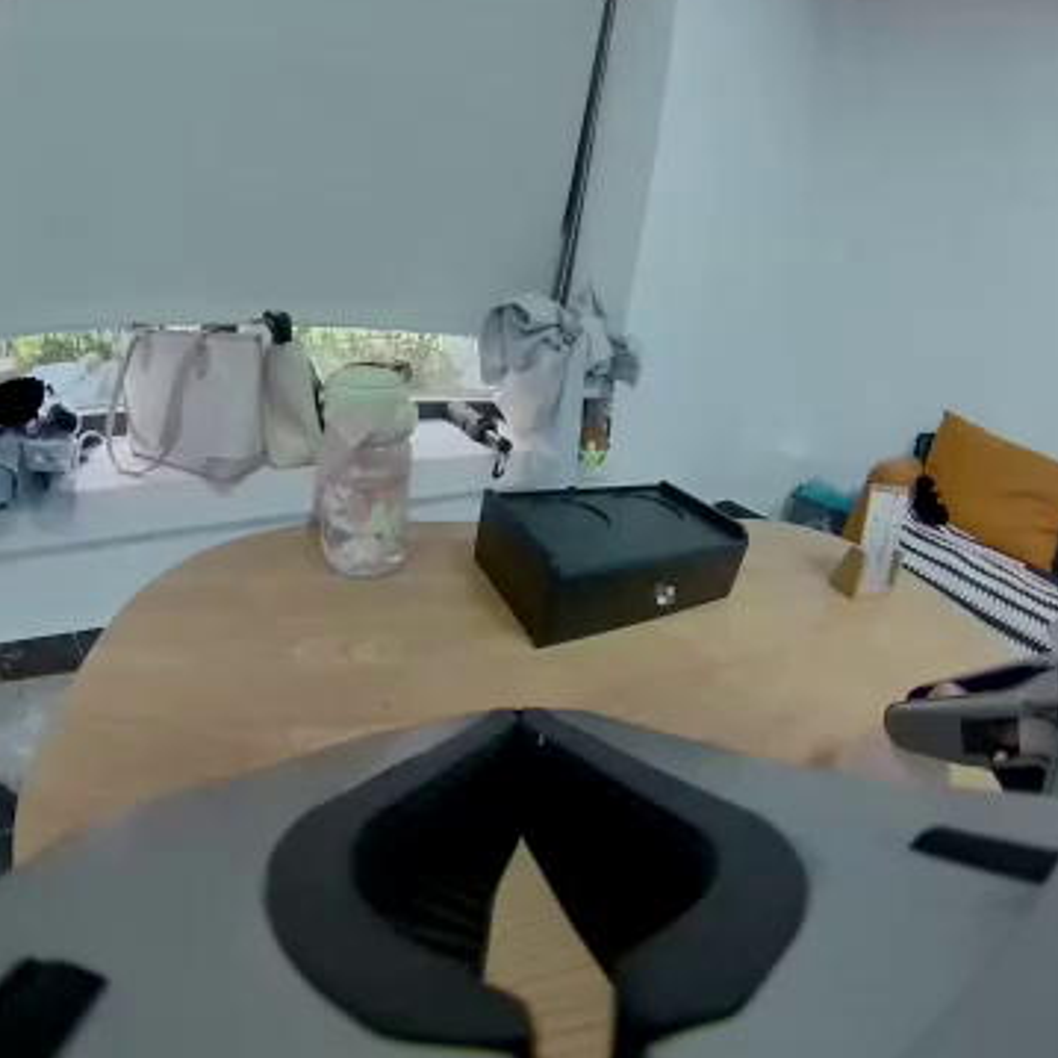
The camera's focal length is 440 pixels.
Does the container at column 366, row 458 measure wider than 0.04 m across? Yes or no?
Yes
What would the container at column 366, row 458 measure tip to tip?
About 18.6 cm
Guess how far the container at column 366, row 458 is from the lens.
About 34.7 cm
